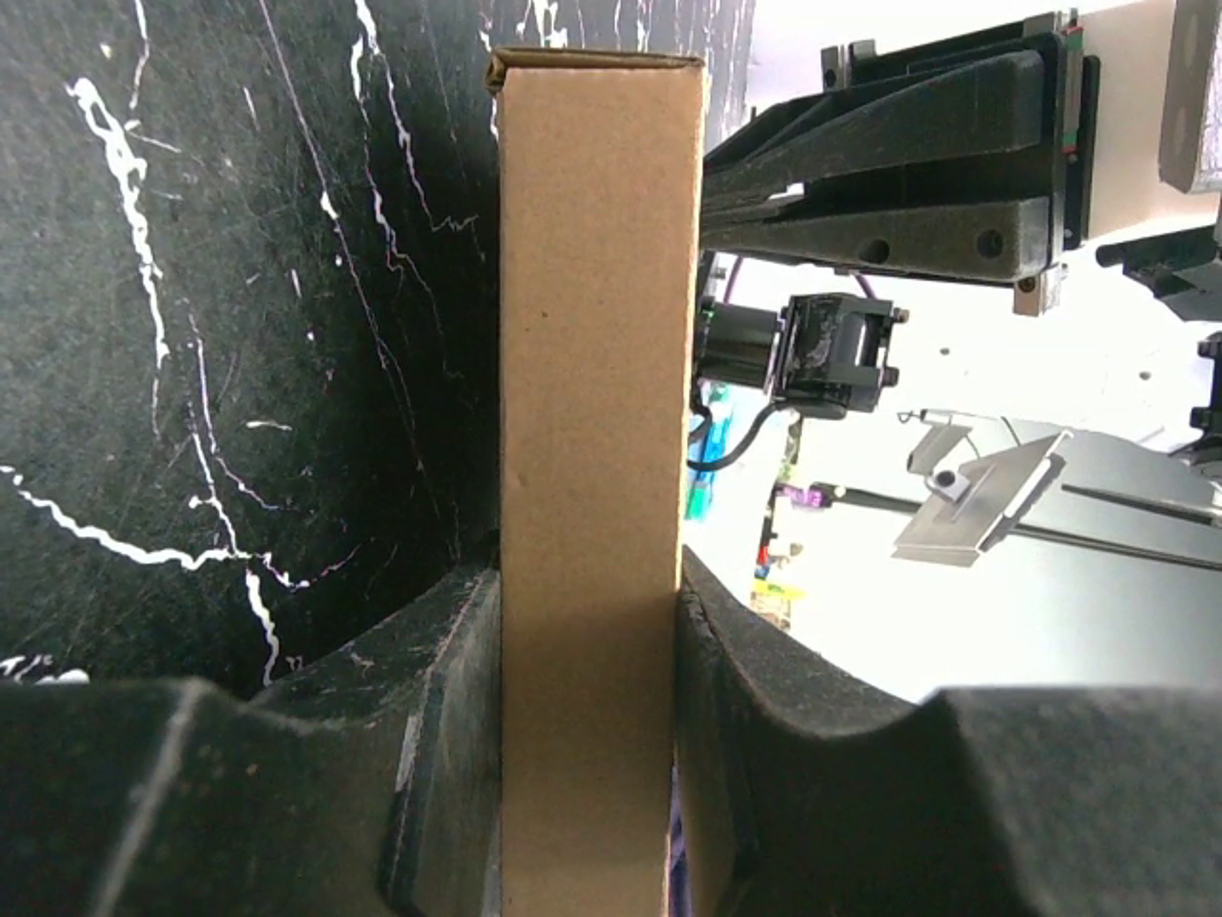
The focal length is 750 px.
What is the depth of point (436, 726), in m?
0.08
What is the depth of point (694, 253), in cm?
10.8
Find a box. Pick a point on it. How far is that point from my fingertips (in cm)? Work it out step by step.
Where the fingertips would meet: at (587, 559), depth ≈ 14.9 cm
Box: at (600, 128), depth ≈ 10.2 cm
Ahead = object depth − fingertip depth = 10.2 − 14.9 = -4.7 cm
Right of the fingertips ≈ 0.2 cm
Down from the fingertips ≈ -6.5 cm
Total distance = √(ahead² + right² + down²) = √((-4.7)² + 0.2² + (-6.5)²) = 8.0 cm
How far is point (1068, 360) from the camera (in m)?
0.50
